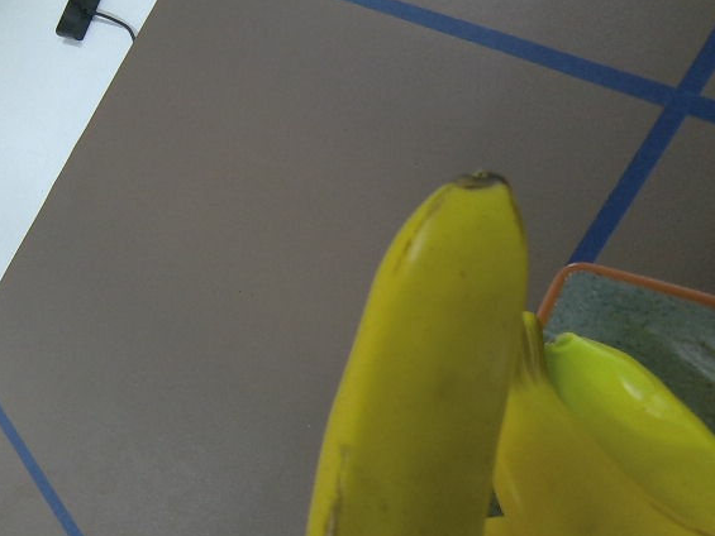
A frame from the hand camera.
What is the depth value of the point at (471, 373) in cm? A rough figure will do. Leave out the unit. 13
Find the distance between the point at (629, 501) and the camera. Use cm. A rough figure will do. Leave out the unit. 17
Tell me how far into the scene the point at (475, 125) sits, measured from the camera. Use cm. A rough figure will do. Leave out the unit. 32
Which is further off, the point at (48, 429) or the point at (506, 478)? point at (48, 429)
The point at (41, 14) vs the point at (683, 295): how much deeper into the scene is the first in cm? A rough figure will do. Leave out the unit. 57
